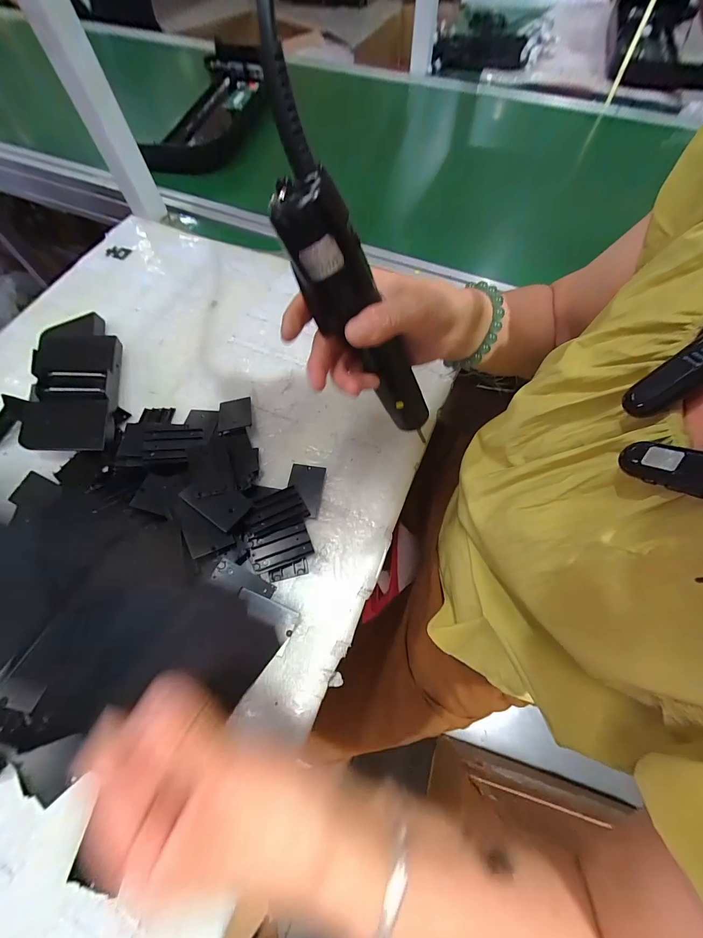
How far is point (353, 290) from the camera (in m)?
0.22
